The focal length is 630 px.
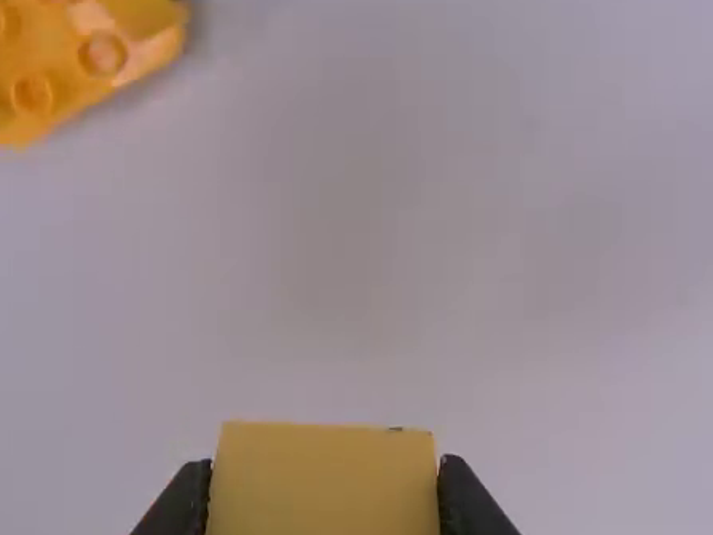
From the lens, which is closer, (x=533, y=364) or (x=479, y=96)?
(x=479, y=96)

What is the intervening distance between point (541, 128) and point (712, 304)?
77 millimetres

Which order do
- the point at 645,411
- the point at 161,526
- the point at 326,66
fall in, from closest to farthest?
the point at 161,526 → the point at 326,66 → the point at 645,411

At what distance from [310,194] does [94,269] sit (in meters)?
0.062

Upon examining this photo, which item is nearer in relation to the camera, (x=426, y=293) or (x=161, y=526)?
(x=161, y=526)

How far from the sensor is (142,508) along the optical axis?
200mm

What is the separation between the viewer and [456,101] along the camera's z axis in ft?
0.510

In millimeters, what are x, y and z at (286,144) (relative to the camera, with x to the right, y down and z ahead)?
(-18, -31, 156)

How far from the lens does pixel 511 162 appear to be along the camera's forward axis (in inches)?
6.42

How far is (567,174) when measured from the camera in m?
0.166

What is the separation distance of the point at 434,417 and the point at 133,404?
92 mm

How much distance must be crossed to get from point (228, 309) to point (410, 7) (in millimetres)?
91

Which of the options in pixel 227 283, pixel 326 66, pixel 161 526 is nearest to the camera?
pixel 161 526

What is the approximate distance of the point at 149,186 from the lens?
157mm

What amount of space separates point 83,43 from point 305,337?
0.095 metres

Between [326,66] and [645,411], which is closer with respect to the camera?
[326,66]

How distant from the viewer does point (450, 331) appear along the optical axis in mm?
182

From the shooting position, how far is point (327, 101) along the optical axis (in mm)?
153

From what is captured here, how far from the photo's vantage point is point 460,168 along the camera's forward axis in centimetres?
16.3

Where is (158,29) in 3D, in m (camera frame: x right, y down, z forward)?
(-0.040, -0.049, 0.125)

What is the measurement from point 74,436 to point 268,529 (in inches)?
5.28

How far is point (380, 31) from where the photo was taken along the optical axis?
0.483 feet

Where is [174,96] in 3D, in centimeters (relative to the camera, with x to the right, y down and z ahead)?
(-4.4, -4.1, 14.9)
